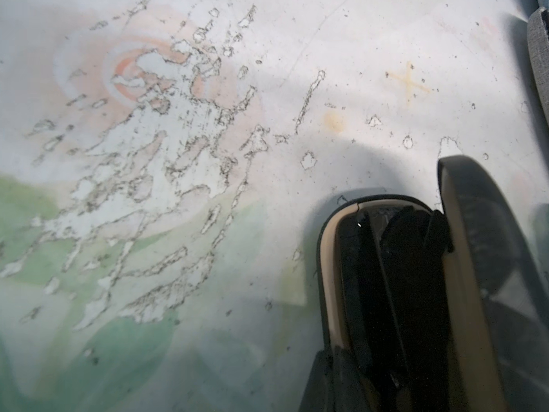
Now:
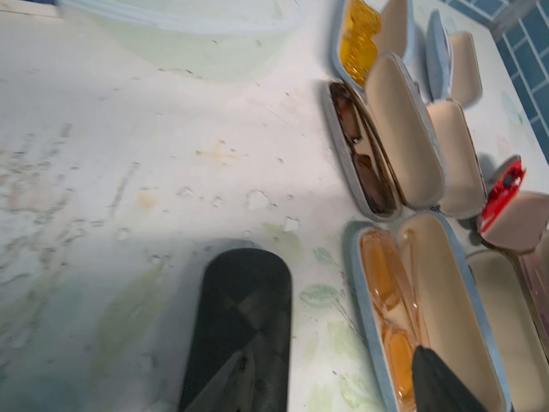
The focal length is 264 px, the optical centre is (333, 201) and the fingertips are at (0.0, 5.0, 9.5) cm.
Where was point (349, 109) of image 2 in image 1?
out of view
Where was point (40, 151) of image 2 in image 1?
[224, 32]
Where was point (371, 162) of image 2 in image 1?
out of view
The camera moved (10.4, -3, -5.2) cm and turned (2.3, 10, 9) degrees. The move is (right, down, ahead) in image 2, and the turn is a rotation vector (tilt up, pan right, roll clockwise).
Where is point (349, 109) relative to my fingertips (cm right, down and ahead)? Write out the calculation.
In image 1: out of view, so can't triangulate
Estimated depth ≈ 28.1 cm
Right of the camera ≈ 1.7 cm
Down from the camera ≈ -9.2 cm
Offset = (right, down, depth) - fingertips = (1.7, -9.2, 28.1) - (0.0, 5.0, 9.5) = (1.7, -14.2, 18.6) cm
Between the fingers? no
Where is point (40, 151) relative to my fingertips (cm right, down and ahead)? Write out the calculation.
In image 1: (224, 32)
Lens distortion: small
Corrected for the turn = (224, 32) rotated by (-2.3, -10, -9) degrees = (142, 54)
Shift in x = 142 - 40 = 102 px
Pixels from centre = 142 - 333 = -191 px
Depth = (focal length · move right - pixels from centre · move ahead) / shift = (264 · 10.4 - (-191) · (-5.2)) / 102 = (2745.6 - 993.2) / 102 = 1752.4 / 102 = 17.2 cm
Right of the camera = (x - centre x) · depth / focal length = (40 - 333) · 17.2 / 264 = -19.1 cm
Down from the camera = (y - centre y) · depth / focal length = (151 - 201) · 17.2 / 264 = -3.3 cm
Offset = (right, down, depth) - fingertips = (-19.1, -3.3, 17.2) - (0.0, 5.0, 9.5) = (-19.1, -8.3, 7.7) cm
Between the fingers? no
